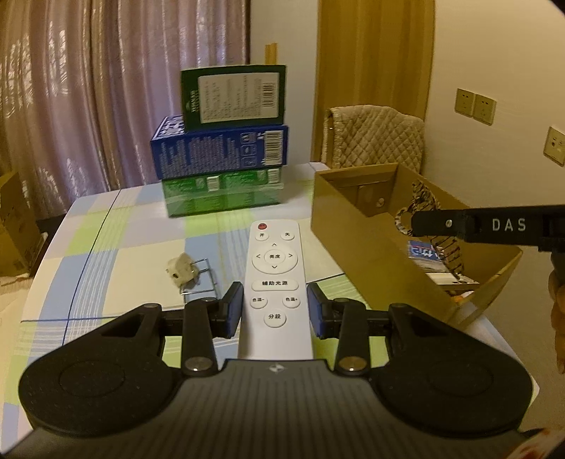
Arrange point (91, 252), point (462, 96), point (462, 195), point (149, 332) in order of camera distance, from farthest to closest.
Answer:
point (462, 195) → point (462, 96) → point (91, 252) → point (149, 332)

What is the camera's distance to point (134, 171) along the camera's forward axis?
1376mm

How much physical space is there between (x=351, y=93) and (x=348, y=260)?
573 millimetres

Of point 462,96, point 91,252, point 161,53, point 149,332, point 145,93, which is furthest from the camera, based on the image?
point 145,93

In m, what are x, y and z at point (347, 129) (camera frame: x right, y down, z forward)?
(0.209, -0.282, 0.727)

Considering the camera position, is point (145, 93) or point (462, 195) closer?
point (462, 195)

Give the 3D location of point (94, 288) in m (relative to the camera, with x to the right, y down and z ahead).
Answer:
(-0.324, 0.114, 0.377)

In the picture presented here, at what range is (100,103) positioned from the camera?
3.461ft

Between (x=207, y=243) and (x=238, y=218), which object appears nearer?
(x=207, y=243)

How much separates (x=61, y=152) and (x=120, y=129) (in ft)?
1.413

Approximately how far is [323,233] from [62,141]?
1.558 metres

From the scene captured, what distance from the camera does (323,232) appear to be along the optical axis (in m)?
0.481

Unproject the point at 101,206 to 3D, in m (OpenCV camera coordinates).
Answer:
(-0.469, -0.049, 0.596)

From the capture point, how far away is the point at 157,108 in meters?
1.250

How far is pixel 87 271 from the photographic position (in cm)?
40.7

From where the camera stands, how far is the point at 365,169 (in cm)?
49.1

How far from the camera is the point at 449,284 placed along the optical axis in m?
0.352

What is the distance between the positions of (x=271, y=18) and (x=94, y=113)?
103.5cm

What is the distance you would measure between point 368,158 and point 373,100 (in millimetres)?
202

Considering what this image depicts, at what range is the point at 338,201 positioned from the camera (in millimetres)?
403

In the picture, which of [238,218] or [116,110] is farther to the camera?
[116,110]

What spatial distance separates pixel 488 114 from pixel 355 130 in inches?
18.84

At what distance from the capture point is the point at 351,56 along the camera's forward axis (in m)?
0.655
